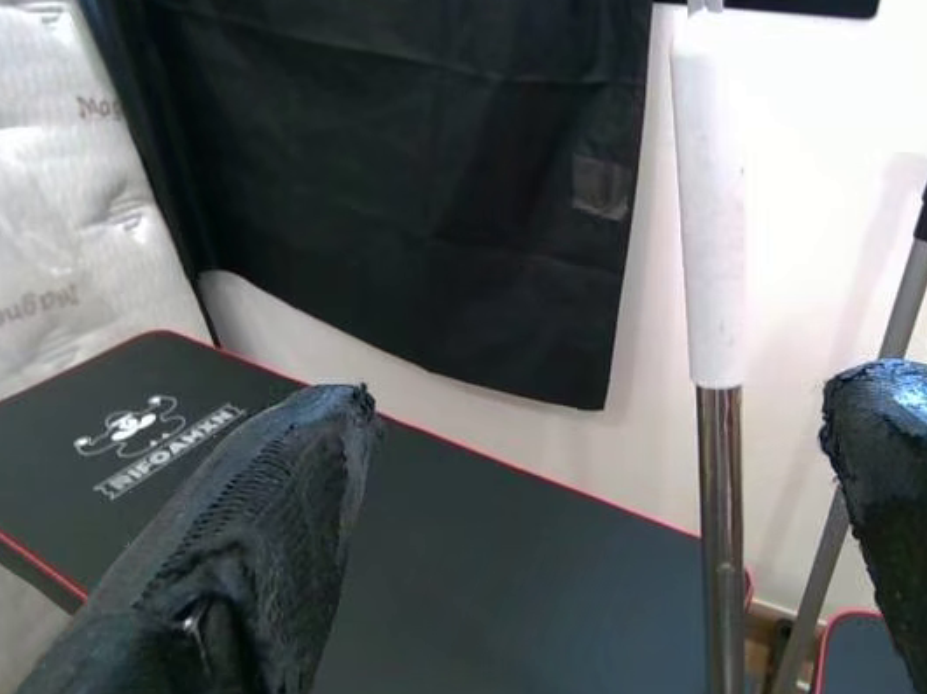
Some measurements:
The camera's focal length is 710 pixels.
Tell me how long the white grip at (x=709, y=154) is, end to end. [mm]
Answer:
I'd put the white grip at (x=709, y=154) at 119 mm.
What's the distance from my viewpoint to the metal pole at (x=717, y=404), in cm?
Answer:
About 24.3 cm from the camera.
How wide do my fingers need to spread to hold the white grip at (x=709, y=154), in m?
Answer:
I'd put it at 0.019 m.
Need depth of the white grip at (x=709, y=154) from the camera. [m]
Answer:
0.210 m, roughly.
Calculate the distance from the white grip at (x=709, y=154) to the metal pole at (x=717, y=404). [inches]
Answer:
Around 3.4 in, point to point.
